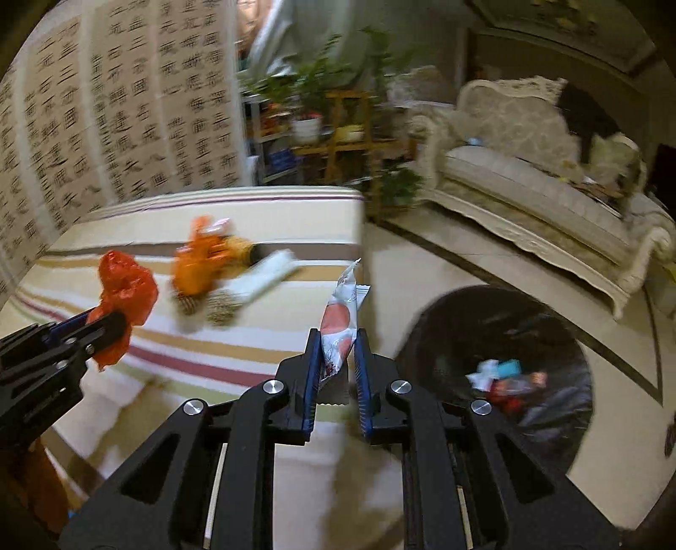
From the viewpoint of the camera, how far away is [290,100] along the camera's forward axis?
109.2 centimetres

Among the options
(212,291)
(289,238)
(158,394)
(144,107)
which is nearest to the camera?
(158,394)

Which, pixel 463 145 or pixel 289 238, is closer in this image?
pixel 289 238

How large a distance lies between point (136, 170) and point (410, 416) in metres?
1.122

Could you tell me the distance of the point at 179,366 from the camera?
16.8cm

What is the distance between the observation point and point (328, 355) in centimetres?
10.9

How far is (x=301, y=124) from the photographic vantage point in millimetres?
1090

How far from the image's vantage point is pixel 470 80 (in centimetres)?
325.1

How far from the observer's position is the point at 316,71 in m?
0.958

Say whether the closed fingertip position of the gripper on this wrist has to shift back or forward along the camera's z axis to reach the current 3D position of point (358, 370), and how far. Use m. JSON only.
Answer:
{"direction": "back", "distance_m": 0.036}

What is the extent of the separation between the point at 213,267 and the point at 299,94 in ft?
3.980

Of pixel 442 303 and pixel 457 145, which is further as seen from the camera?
pixel 457 145

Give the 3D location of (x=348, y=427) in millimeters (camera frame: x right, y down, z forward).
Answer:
(6, 94, 141)

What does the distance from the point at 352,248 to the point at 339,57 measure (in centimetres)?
146.9

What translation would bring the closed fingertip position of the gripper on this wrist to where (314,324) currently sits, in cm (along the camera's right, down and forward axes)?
(-2.1, 0.3, 7.3)

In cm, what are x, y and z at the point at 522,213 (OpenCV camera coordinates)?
(99.8, -33.1, 114.0)

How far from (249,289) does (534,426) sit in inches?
14.53

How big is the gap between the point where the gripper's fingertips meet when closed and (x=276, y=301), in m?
0.109

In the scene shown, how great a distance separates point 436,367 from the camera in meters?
0.276

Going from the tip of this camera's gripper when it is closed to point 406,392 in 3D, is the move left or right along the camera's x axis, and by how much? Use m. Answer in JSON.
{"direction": "right", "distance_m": 0.020}

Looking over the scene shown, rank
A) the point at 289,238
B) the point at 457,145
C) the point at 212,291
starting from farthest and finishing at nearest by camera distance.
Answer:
the point at 457,145 > the point at 289,238 > the point at 212,291

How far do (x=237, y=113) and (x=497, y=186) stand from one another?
1.330m

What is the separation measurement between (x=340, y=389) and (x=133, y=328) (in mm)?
220

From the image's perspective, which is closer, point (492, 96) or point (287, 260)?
point (287, 260)

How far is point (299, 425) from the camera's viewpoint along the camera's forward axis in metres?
0.066

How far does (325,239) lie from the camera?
0.969ft

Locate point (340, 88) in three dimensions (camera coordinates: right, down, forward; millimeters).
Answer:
(5, -1111, 1283)
